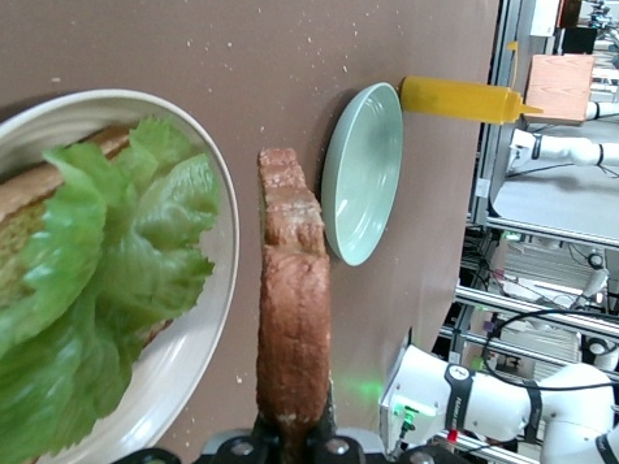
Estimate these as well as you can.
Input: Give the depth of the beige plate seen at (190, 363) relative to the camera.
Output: 32.7 cm
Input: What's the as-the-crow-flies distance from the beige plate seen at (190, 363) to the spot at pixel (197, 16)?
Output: 21.3 cm
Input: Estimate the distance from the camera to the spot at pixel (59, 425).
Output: 20.4 cm
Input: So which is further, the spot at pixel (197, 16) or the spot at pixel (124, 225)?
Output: the spot at pixel (197, 16)
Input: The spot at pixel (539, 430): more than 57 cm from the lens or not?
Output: yep
